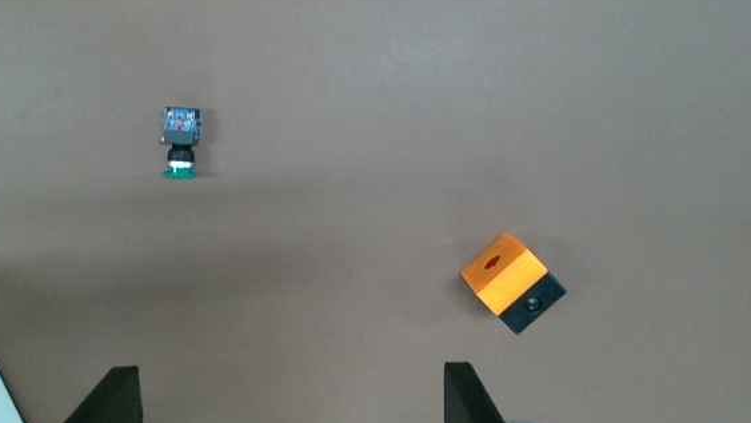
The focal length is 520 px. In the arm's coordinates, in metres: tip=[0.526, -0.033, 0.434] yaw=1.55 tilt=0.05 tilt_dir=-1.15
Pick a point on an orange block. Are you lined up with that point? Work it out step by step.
Orange block: at (506, 270)
Spot straight below the gripper: (331, 184)
Offset right in the image ≈ 0.183 m
Offset up in the image ≈ -0.082 m
Image right, in the arm's axes = (cos(yaw), sin(yaw)) = (cos(1.55), sin(1.55)) = (0.021, 1.000)
Image up, in the arm's axes = (-sin(yaw), cos(yaw)) = (-1.000, 0.021)
Move = offset right * image right + offset up * image up = 0.183 * (0.021, 1.000) + (-0.082) * (-1.000, 0.021) = (0.086, 0.181) m
Goal = tip + move = (0.526, -0.033) + (0.086, 0.181) = (0.612, 0.148) m
Length of the move = sqrt(0.086^2 + 0.181^2) = 0.200 m
Lined up (within 0.02 m)? 0.200 >= 0.02, so no
